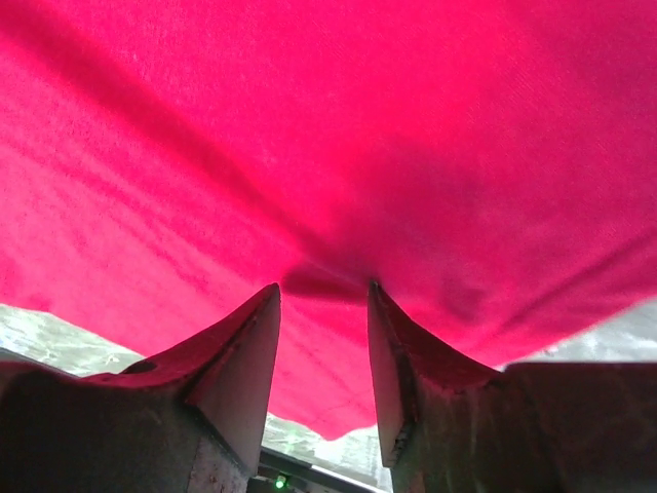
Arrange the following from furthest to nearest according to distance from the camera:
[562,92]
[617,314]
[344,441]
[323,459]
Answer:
[323,459]
[344,441]
[617,314]
[562,92]

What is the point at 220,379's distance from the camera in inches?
2.93

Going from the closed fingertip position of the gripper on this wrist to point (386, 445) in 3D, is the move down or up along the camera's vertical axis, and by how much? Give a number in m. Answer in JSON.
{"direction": "down", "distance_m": 0.025}

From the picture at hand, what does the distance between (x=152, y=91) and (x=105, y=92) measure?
1.5cm

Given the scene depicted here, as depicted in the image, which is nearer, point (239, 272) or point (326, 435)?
point (239, 272)

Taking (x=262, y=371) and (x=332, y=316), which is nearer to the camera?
(x=262, y=371)

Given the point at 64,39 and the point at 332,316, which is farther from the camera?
the point at 332,316

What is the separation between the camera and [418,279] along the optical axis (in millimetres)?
141

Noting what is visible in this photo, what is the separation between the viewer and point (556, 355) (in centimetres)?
16.0

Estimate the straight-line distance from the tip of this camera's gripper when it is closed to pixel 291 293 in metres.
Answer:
0.021

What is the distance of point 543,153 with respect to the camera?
9.7cm

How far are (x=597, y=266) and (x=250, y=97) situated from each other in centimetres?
11.2

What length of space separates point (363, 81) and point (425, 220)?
4.6cm

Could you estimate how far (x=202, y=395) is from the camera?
6.6 centimetres

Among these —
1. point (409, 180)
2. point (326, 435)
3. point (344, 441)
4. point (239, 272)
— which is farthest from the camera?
point (344, 441)

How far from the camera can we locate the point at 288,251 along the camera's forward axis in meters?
0.146

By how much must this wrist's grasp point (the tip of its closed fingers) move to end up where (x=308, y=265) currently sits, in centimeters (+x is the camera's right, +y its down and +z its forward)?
(-0.5, -1.1, 0.1)

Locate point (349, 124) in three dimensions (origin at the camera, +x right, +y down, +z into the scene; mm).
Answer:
(3, -31, 103)

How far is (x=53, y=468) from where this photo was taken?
1.47 inches

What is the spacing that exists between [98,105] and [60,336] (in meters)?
0.210

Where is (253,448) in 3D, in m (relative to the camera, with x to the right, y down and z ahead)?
(-0.021, 0.052, 0.103)

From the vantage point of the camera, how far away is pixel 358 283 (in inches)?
5.93

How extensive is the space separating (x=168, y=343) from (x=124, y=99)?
152 mm

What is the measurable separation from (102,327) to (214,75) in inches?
7.51

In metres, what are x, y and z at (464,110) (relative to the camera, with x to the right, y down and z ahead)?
(0.030, -0.031, 0.094)

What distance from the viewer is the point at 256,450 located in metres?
0.108

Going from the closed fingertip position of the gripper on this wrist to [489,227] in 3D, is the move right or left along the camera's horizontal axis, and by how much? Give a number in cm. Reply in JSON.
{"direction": "right", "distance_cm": 5.0}
